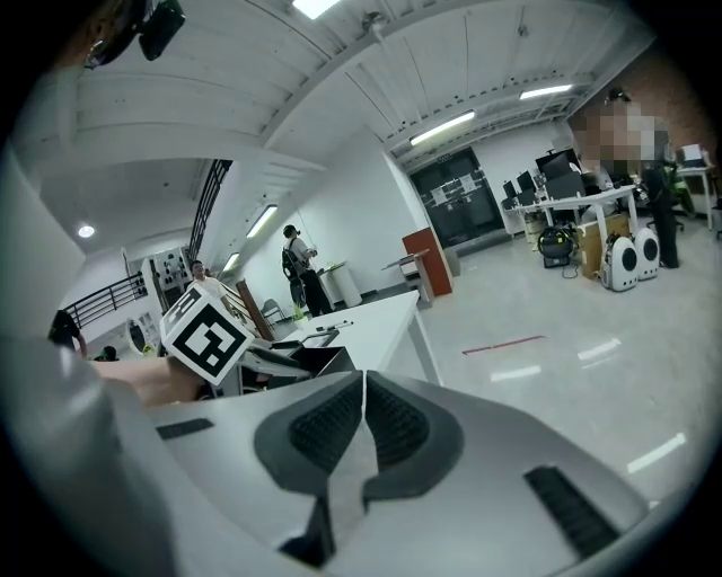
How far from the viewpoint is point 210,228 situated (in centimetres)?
287.7

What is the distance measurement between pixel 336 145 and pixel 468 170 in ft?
11.714

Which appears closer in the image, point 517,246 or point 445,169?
point 517,246

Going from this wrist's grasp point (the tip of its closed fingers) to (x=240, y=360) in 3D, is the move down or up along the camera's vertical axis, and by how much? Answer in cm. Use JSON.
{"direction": "down", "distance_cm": 2.5}

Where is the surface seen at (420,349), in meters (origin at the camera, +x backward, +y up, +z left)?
(-0.646, -0.242, -0.223)

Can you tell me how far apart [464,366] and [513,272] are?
6.247ft

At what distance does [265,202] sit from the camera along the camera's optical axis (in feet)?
10.410

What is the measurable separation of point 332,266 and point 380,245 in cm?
91.7

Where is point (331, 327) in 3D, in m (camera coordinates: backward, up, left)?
(-0.601, -0.136, 0.122)

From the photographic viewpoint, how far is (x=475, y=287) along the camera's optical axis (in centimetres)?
220.6

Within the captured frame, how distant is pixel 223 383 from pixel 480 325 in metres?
1.818

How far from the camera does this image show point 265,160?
1.785 meters

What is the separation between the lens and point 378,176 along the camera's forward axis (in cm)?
243.4

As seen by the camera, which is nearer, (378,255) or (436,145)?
(378,255)

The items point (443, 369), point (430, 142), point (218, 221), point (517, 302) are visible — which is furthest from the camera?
point (430, 142)

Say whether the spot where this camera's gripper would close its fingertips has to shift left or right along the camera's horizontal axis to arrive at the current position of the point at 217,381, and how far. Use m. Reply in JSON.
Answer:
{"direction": "left", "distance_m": 0.137}

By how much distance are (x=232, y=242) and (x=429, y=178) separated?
5.721m

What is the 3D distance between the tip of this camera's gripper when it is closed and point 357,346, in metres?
0.316

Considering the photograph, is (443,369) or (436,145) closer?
(443,369)

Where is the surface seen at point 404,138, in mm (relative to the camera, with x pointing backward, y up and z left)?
(-2595, 2936, -763)

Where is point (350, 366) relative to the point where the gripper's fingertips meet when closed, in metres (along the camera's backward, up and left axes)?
(-0.181, -0.084, 0.019)

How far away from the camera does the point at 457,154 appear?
3.577 metres

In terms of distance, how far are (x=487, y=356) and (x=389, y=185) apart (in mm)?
2587

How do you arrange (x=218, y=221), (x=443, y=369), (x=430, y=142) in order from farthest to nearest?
(x=430, y=142) > (x=218, y=221) > (x=443, y=369)

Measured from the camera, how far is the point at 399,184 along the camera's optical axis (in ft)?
8.205

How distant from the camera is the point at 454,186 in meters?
3.962

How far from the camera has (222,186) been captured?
2139mm
